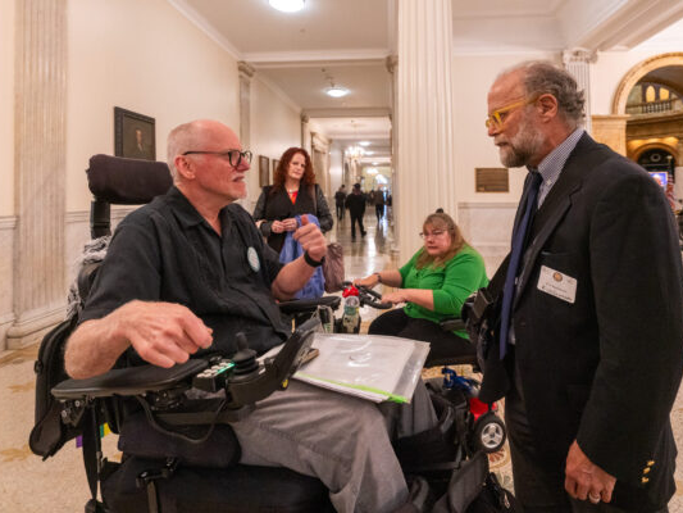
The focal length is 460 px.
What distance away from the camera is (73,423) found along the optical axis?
1.21 meters

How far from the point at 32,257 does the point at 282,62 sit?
7784mm

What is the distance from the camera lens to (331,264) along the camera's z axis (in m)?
3.33

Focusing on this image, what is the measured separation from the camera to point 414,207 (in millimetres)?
4377

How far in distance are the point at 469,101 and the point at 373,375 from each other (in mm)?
9451

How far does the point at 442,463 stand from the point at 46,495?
1.72 m

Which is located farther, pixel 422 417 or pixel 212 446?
pixel 422 417

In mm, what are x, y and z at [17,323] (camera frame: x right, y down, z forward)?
(-2911, 604, 4065)

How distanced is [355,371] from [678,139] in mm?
20974

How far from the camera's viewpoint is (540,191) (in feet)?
4.28

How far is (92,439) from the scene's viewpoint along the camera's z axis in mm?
1301

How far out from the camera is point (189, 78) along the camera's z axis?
783cm

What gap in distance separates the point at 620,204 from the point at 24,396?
11.5ft

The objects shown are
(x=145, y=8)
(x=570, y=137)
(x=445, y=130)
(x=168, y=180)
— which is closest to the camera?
(x=570, y=137)

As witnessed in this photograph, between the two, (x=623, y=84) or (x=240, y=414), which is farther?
(x=623, y=84)

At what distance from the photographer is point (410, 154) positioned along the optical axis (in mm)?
4392

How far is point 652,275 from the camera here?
3.14 ft

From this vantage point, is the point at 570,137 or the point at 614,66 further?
the point at 614,66

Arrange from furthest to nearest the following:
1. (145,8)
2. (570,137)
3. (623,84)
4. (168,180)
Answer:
(623,84) > (145,8) > (168,180) > (570,137)

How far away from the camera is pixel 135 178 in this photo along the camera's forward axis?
5.89 ft

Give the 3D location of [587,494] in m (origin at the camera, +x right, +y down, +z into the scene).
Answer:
(0.58, 0.56, 1.08)

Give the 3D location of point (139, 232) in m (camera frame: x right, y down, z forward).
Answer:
(-0.63, -0.07, 1.42)

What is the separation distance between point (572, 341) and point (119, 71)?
252 inches
